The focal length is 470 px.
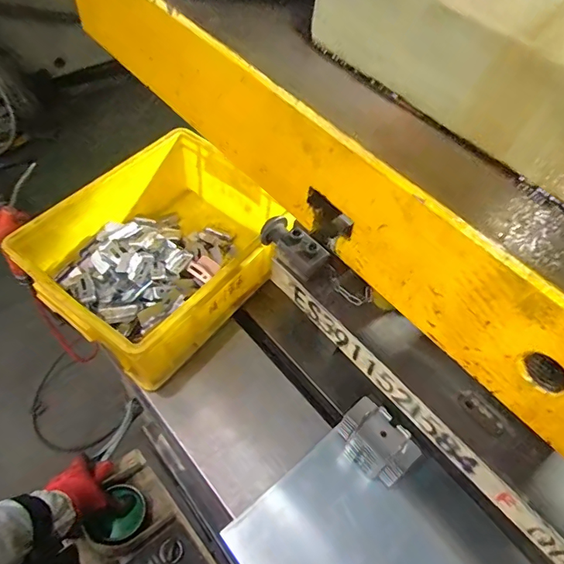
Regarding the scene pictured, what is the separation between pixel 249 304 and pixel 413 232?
50.3cm

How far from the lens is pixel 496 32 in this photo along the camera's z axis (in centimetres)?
22.2

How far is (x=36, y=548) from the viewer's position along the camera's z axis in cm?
48.5

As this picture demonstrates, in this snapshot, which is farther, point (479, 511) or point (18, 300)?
point (18, 300)

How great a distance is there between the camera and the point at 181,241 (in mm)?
768

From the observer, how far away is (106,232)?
2.379 ft

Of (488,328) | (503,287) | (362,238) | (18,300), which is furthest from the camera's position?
(18,300)

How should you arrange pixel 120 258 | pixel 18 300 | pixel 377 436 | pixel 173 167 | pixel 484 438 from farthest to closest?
pixel 18 300
pixel 173 167
pixel 120 258
pixel 377 436
pixel 484 438

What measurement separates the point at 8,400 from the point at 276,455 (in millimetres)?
1442

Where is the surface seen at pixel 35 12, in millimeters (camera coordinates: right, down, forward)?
(-1196, -1309, 2267)

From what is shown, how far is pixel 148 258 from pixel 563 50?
0.58 metres

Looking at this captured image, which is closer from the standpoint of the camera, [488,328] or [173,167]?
[488,328]

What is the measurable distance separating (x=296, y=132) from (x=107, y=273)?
0.47 m

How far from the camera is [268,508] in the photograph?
57.2 cm

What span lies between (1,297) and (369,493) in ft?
5.57

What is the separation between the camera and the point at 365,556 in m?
0.56

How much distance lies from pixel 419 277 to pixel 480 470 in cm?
34.8

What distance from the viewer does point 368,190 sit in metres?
0.26

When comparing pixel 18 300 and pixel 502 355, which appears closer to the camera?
pixel 502 355

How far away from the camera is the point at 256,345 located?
0.70 meters

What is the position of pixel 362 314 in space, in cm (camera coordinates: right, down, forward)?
(10.1, 4.0, 59.4)

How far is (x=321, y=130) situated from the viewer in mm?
266

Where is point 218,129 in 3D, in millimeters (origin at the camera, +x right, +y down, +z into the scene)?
(-47, -114, 351)
